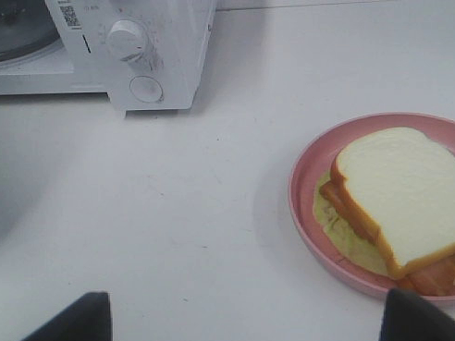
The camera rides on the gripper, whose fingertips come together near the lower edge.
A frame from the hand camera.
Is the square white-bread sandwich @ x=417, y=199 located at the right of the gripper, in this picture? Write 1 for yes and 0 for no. 1
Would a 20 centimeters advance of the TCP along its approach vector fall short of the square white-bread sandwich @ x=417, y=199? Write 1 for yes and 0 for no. 1
